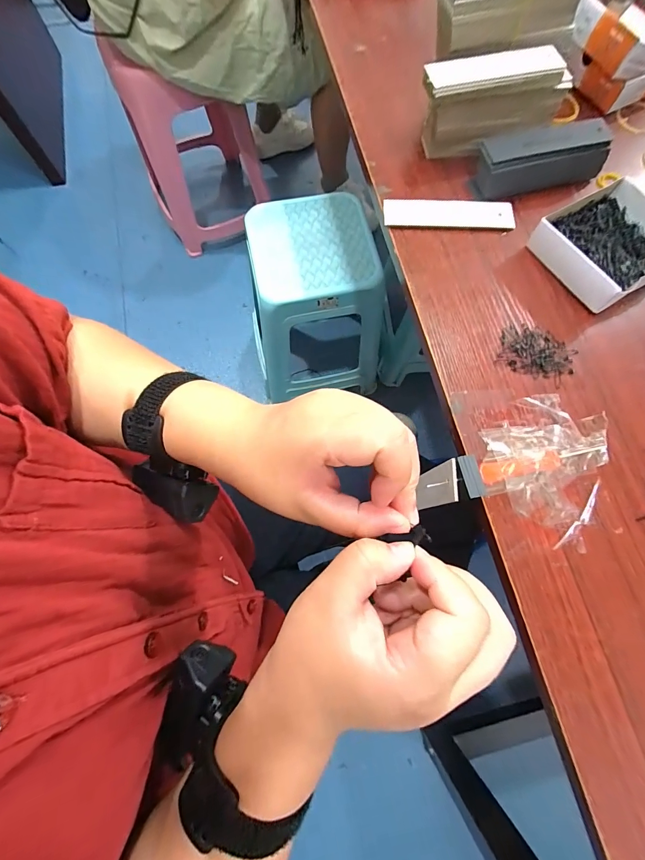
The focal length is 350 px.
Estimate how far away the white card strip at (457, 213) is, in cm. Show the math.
Edge pixels: (382, 212), (514, 217)
Physical size ≈ 13.0 cm
Size in pixels = √((514 − 382)² + (217 − 212)²) = 132 px
Depth = focal length × physical size / size in pixels = 350 × 13.0 / 132 = 34.5 cm
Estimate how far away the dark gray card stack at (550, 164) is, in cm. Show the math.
Edge pixels: (475, 174), (610, 143)
Physical size ≈ 13.7 cm
Size in pixels = √((610 − 475)² + (174 − 143)²) = 139 px
Depth = focal length × physical size / size in pixels = 350 × 13.7 / 139 = 34.5 cm
